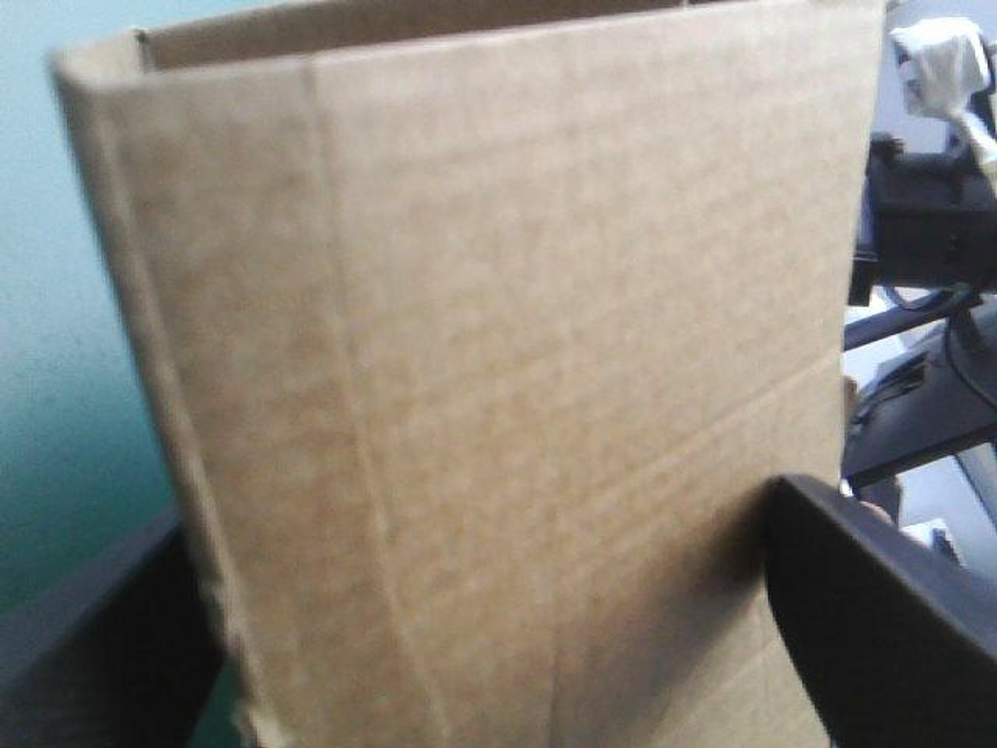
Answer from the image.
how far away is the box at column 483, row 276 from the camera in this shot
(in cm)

about 7.7 centimeters

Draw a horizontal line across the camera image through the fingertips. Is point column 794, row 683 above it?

no

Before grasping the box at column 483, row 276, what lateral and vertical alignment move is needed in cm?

0.3 centimeters to the left, then 5.0 centimeters up

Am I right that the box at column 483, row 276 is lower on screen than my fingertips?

no

